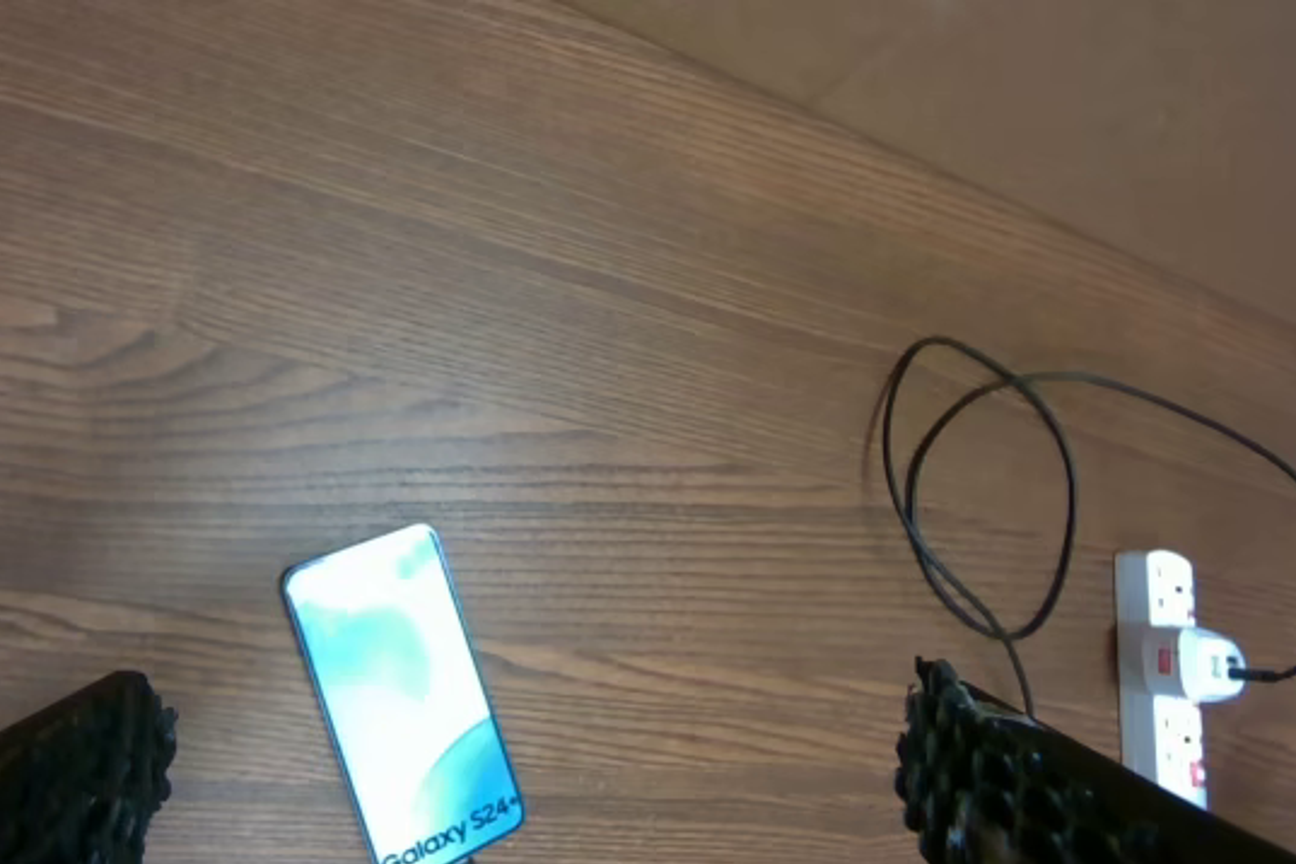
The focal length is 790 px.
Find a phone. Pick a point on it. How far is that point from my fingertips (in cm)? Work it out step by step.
Where the fingertips would meet: pixel (535, 713), depth ≈ 9.5 cm
Phone: pixel (372, 602), depth ≈ 37.2 cm
Forward = object depth − fingertip depth = 37.2 − 9.5 = 27.7 cm
Right of the fingertips ≈ -8.0 cm
Down from the fingertips ≈ 4.5 cm
Distance = √(forward² + right² + down²) = √(27.7² + (-8.0)² + 4.5²) = 29.2 cm
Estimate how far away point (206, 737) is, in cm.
34.5
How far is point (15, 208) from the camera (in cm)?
34.4
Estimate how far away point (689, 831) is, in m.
0.431
